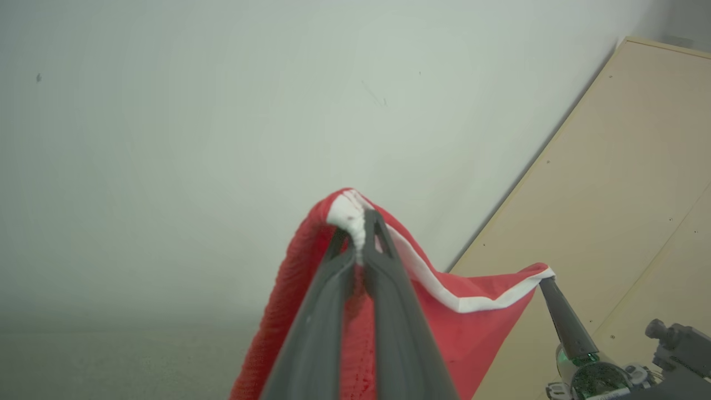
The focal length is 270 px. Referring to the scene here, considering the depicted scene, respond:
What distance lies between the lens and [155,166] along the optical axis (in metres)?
0.402

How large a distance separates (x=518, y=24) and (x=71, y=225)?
1027mm

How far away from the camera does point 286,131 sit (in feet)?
1.668

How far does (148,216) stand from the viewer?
1.397 feet

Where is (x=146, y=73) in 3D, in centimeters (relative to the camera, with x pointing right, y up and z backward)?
(-28.0, 18.6, -34.4)

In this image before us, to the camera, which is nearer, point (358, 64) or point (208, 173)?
point (208, 173)

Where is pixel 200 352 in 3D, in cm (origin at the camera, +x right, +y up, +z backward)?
(-24.7, -22.3, -41.5)

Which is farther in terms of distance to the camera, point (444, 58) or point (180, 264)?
point (444, 58)

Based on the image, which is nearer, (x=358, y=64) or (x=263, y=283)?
(x=358, y=64)

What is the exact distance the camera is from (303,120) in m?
0.517

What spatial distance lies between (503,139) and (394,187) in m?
0.436

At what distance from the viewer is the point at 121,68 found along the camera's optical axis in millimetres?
326

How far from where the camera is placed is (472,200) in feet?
3.040

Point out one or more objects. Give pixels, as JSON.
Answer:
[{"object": "garment", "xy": [472, 328]}, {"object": "beige panel", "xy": [622, 183]}]

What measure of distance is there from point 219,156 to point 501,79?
828 millimetres

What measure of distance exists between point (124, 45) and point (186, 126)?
0.120 metres

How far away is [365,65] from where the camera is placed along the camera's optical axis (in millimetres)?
536

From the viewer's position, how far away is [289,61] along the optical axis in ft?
1.476
